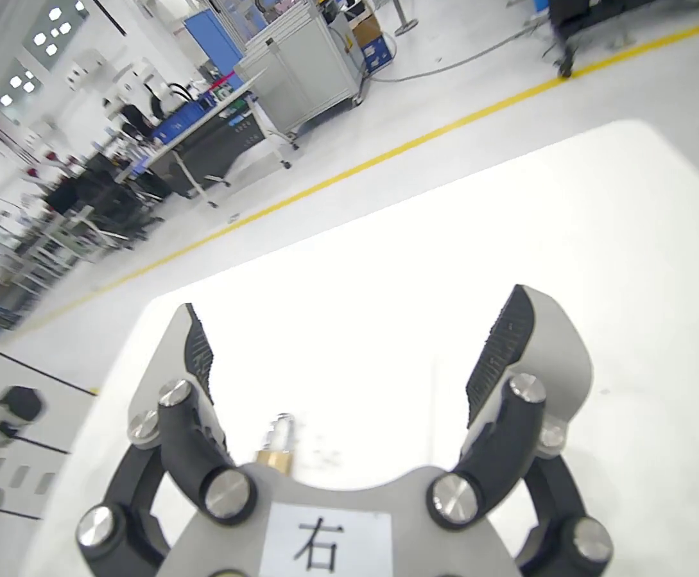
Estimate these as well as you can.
The distance from the camera to the spot at pixel (556, 290) is 0.280 m.
The distance from the camera to the spot at pixel (208, 305) is 0.586 m.
The distance from the camera to the spot at pixel (101, 481) is 0.452 m.
The distance from the camera to the spot at pixel (558, 0) is 1.500 m.
The distance from the camera to the spot at pixel (42, 280) is 4.562 m.
The distance from the camera to the spot at pixel (666, 179) is 0.286 m.
Along the camera's viewing axis, the spot at pixel (166, 515) is 0.348 m out.
